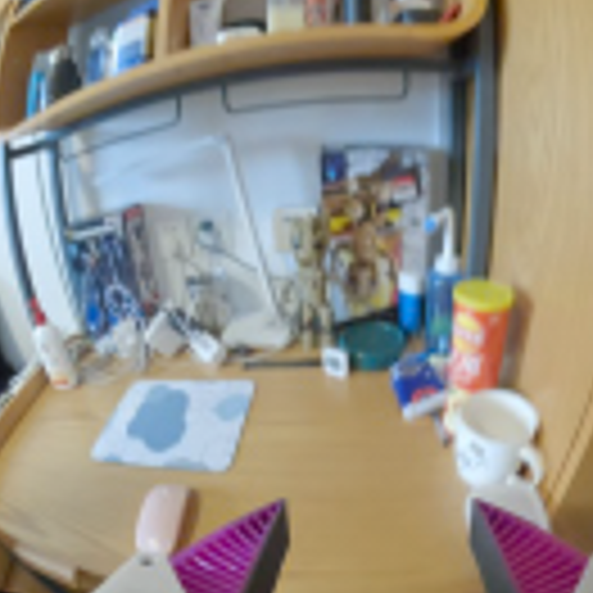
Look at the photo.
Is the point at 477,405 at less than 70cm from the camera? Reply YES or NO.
YES
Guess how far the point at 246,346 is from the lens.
79.1cm
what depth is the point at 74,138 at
80.7cm
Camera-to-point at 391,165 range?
67.6cm
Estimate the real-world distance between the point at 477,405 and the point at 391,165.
44.5cm
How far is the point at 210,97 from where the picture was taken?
74.4cm
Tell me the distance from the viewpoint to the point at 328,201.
72.6cm
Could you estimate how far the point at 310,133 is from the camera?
74.9cm
